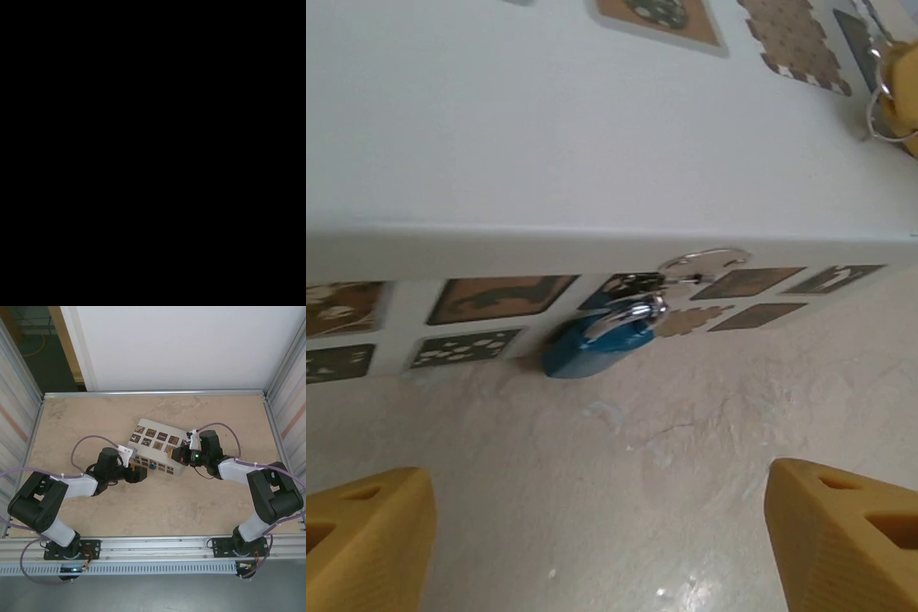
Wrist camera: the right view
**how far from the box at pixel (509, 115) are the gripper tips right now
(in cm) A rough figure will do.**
Measured at the fingertips, my distance to the box at pixel (509, 115) is 7 centimeters.

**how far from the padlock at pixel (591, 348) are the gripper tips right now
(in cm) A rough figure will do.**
Measured at the fingertips, my distance to the padlock at pixel (591, 348) is 4 centimeters.

